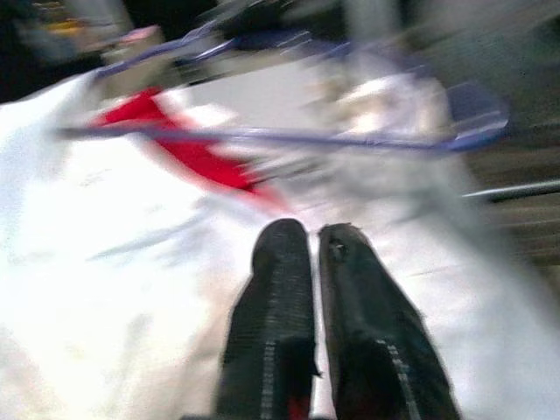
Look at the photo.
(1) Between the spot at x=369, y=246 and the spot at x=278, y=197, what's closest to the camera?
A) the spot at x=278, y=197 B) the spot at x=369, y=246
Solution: B) the spot at x=369, y=246
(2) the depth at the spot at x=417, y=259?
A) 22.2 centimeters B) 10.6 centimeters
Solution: A) 22.2 centimeters
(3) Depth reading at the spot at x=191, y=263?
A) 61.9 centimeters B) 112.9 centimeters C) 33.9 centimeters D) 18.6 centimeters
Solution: D) 18.6 centimeters
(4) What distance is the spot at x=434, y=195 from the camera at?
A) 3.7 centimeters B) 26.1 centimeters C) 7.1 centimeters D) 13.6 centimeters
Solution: B) 26.1 centimeters
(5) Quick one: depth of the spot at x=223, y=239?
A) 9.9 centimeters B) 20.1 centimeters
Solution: B) 20.1 centimeters
